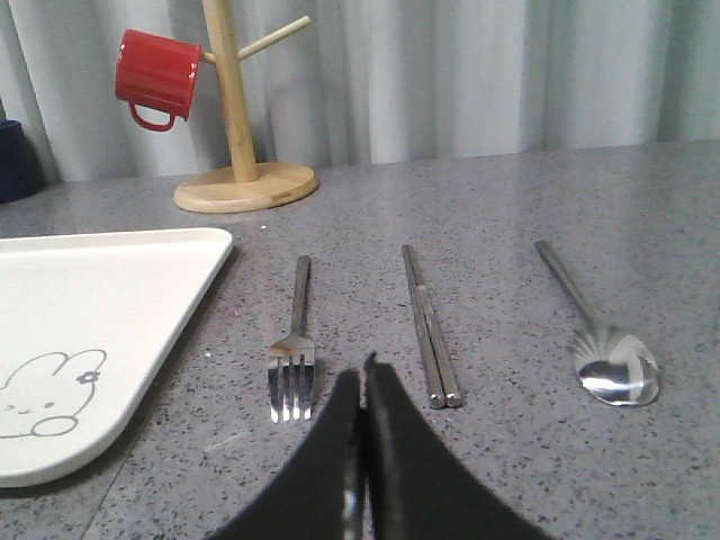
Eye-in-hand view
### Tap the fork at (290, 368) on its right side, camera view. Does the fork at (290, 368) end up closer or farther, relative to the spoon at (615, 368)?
farther

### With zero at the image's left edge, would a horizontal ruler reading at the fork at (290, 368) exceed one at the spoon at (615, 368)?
no

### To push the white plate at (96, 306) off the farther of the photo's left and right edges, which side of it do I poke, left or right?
left

